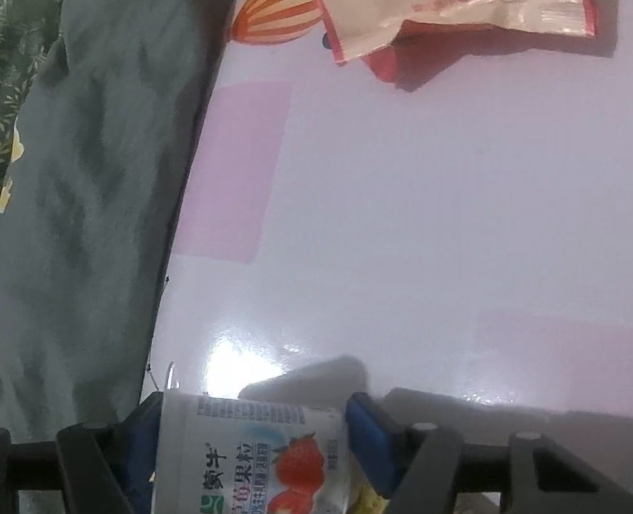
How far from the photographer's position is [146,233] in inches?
9.54

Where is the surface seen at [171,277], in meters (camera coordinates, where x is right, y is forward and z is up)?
(-0.077, 0.244, -0.010)

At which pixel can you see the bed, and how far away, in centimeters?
[440,222], 17.7 centimeters

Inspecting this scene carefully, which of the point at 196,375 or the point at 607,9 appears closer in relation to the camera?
the point at 607,9

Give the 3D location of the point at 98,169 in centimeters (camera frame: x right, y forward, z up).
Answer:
(-12.1, 24.4, 5.1)

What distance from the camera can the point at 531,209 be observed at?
159mm

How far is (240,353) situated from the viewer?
0.690 ft

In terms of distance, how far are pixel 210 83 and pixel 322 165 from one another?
3.97 inches

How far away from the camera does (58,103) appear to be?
25.0 cm

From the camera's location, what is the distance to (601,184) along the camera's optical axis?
14.5 cm

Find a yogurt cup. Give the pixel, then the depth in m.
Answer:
(250, 469), 0.110 m

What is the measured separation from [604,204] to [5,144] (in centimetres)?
45.6

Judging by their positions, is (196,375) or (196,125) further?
(196,125)

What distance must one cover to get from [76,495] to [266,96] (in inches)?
8.52

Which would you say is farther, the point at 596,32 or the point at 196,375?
the point at 196,375

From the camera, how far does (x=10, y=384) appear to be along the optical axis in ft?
0.78

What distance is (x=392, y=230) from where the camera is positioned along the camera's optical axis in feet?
0.62

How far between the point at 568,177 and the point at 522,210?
0.02m

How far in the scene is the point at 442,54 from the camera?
0.19 metres
